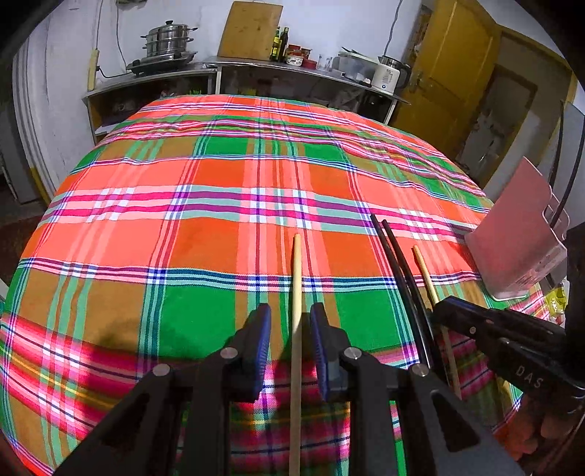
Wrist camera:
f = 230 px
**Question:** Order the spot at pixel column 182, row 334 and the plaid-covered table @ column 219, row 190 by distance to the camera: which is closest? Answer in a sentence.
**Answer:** The spot at pixel column 182, row 334 sits closer.

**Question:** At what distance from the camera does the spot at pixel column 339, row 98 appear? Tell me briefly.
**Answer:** Estimated at 1.239 m.

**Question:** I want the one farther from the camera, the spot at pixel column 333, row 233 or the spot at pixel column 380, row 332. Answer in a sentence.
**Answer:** My answer is the spot at pixel column 333, row 233.

